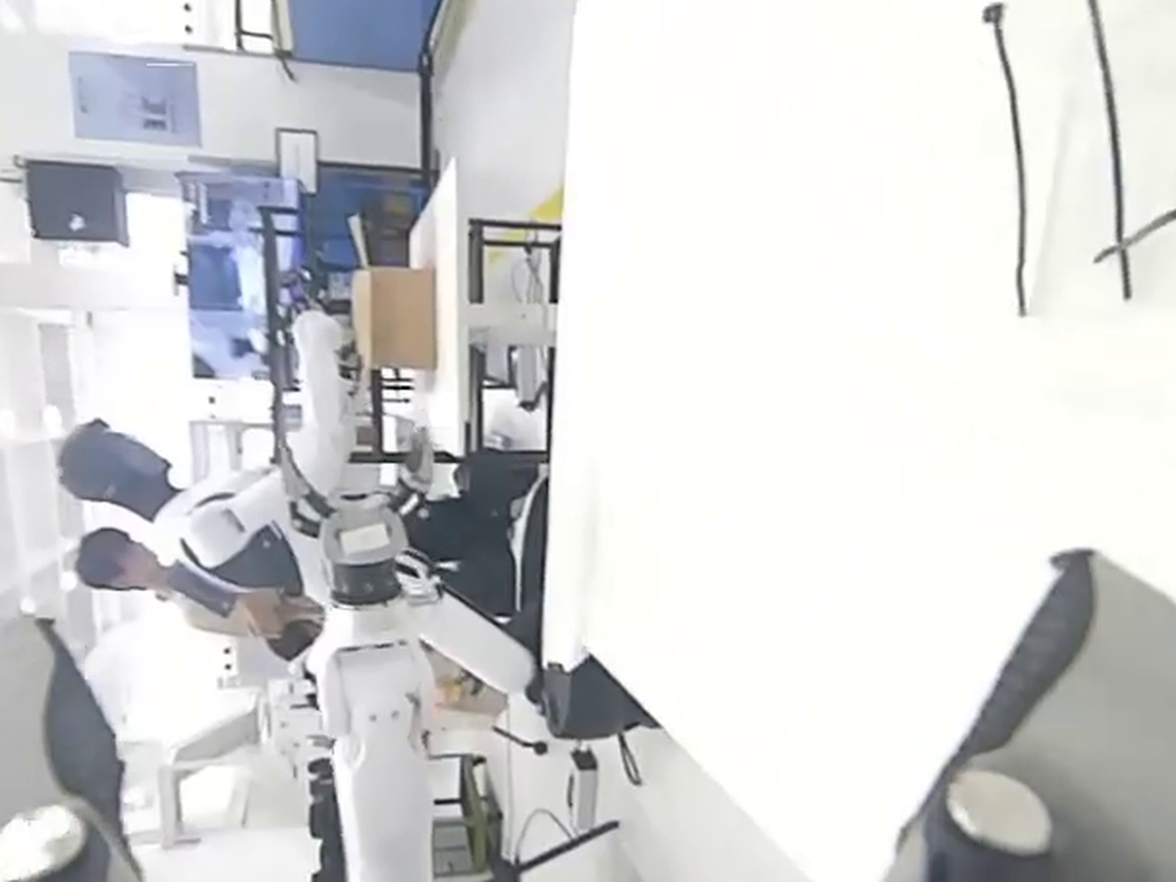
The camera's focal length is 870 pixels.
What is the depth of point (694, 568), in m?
0.57
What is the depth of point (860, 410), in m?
0.39
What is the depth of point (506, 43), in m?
3.59
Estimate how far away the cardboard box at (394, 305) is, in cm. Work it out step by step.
Physical span ~ 22.9 cm
Opposite edges: (394, 267), (394, 369)
Span in the image = 369 - 267 = 102 px
Distance from the camera = focal length * physical span / span in the image = 870 * 22.9 / 102 = 195.3 cm
